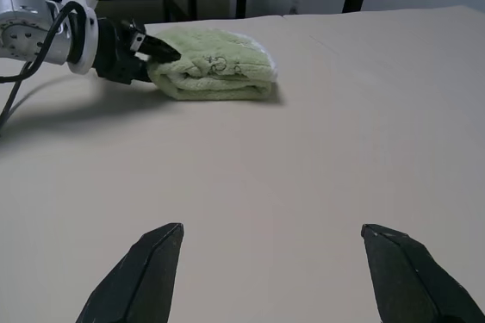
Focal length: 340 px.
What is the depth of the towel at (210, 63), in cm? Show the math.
True span ~ 16.3 cm
Edge pixels: (148, 63), (274, 63)
Apparent span = 274 - 148 = 126 px
Distance = focal length * true span / apparent span = 340 * 16.3 / 126 = 44.0 cm
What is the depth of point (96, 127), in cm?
37.5
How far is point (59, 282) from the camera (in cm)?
23.5
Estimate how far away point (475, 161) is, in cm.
40.1
